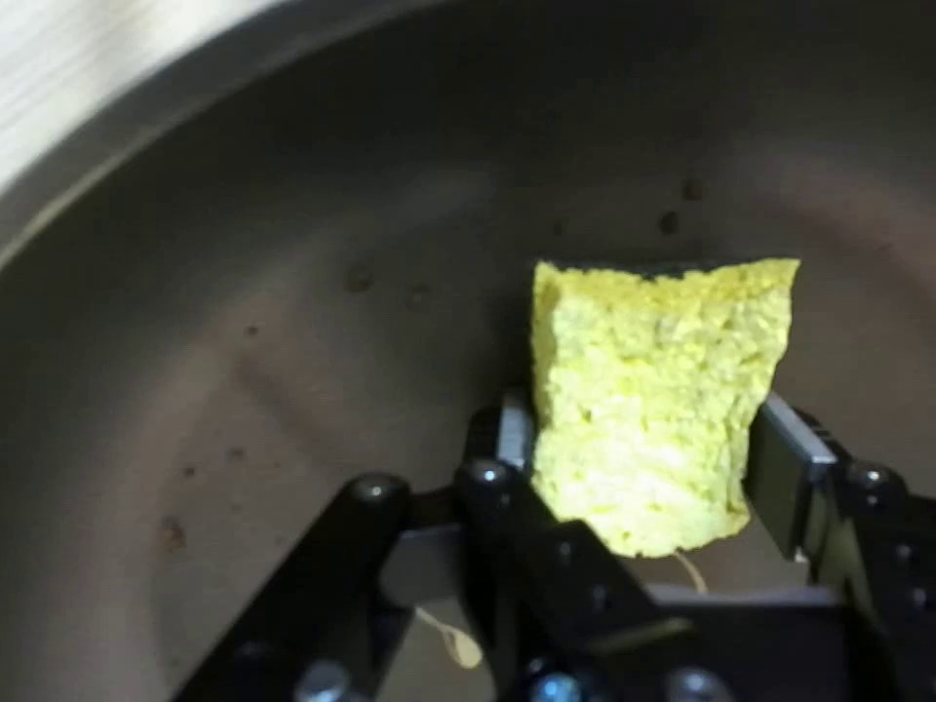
Query: If a printed copy of the photo were rotated by 180 degrees once, where would the sponge be, right or left?
Result: left
Query: Once the photo is flipped top to bottom, which side of the frame holds the sponge, right or left?
Result: right
